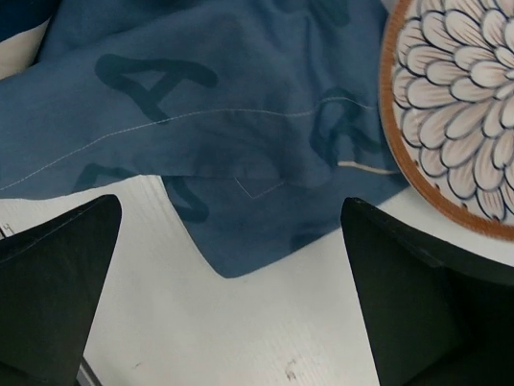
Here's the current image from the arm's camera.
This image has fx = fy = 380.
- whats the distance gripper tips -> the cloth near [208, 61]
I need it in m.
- I estimate 0.076m.
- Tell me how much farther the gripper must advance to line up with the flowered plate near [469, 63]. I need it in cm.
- Estimated 11.8cm.
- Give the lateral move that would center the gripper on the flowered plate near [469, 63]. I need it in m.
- Roughly 0.149m to the right for the flowered plate near [469, 63].
